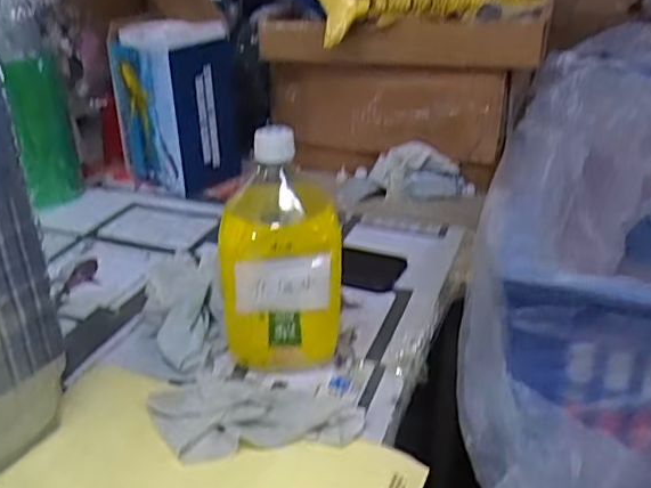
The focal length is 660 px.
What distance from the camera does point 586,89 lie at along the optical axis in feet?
3.17

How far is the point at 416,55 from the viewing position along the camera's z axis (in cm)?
86.0

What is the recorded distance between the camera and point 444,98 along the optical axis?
2.866 ft

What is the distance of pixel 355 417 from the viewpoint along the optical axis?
19.45 inches

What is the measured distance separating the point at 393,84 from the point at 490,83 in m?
0.13

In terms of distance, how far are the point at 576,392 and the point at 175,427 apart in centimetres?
32.5

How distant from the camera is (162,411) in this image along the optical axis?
19.66 inches

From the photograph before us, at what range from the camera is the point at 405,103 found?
36.25 inches

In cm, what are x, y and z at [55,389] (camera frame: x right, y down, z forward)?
(-20.5, 11.0, 48.6)

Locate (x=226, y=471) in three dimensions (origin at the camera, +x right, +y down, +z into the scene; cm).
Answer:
(-6.9, 15.9, 45.6)

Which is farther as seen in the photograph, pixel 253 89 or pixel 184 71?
pixel 253 89

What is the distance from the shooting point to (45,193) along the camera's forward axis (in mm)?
909

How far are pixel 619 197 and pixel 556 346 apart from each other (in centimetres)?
42.3

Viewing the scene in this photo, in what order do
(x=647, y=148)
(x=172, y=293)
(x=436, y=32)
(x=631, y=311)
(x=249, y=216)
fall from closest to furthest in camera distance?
(x=631, y=311), (x=249, y=216), (x=172, y=293), (x=436, y=32), (x=647, y=148)

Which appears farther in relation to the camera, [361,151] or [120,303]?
[361,151]

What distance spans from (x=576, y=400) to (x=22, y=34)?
0.78 m

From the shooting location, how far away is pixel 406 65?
876mm

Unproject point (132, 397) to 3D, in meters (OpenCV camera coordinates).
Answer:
(-0.155, 0.124, 0.521)

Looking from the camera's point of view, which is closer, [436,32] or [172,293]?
[172,293]

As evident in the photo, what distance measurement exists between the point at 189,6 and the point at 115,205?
0.30m

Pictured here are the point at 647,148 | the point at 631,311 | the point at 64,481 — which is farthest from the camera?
the point at 647,148

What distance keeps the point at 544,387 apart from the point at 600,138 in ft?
1.25

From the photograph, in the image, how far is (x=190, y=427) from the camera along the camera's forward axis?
18.88 inches
